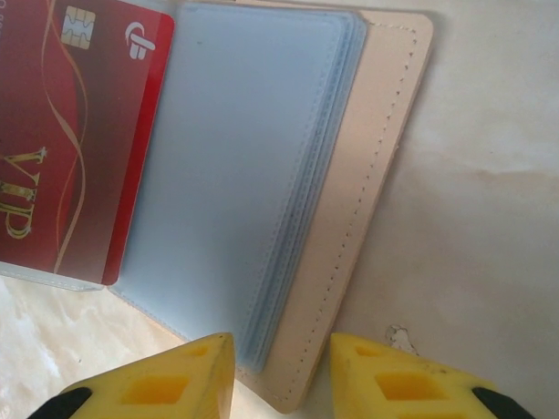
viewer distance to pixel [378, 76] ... 9.0 centimeters
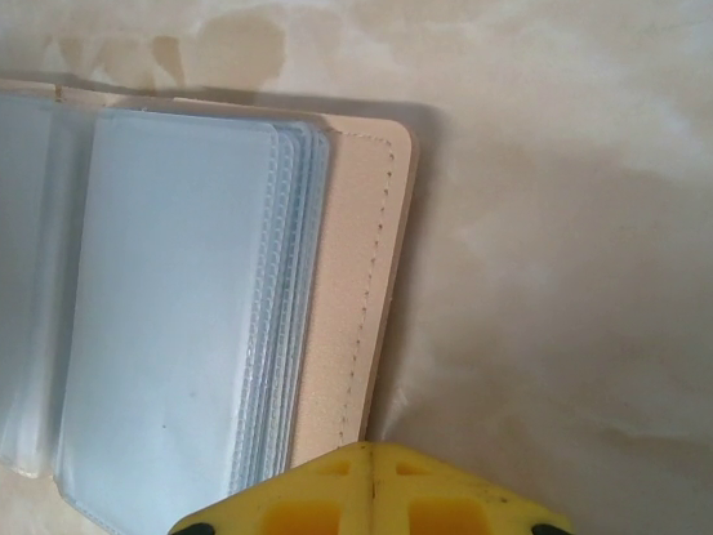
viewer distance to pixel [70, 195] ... 12.3 centimeters
